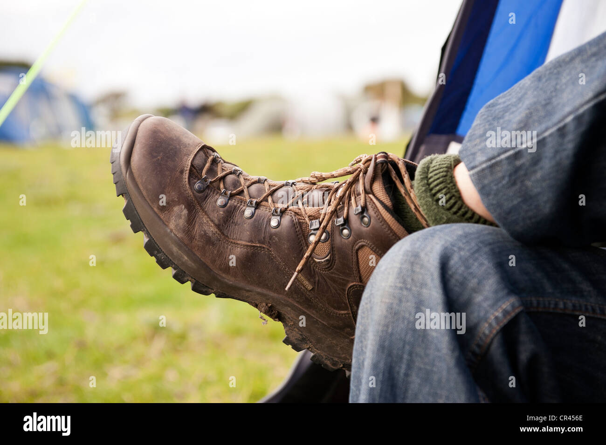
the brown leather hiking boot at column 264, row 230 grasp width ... 4.4 inches
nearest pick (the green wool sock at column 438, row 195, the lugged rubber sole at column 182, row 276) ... the green wool sock
